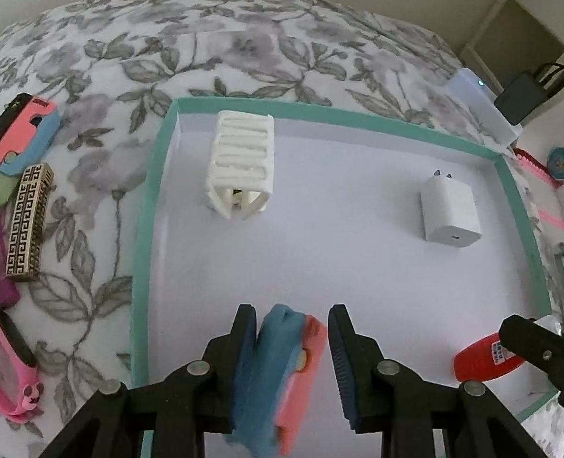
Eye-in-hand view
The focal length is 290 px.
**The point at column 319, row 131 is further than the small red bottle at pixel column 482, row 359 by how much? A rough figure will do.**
roughly 72 mm

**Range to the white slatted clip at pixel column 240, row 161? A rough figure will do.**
roughly 135 mm

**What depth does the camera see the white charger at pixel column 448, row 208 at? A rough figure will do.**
roughly 177 mm

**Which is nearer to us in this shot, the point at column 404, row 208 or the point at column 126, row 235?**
the point at column 126, row 235

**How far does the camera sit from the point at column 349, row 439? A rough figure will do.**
roughly 131 mm

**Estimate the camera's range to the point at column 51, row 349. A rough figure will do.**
roughly 120 mm

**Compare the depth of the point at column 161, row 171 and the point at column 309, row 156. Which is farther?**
the point at column 309, row 156

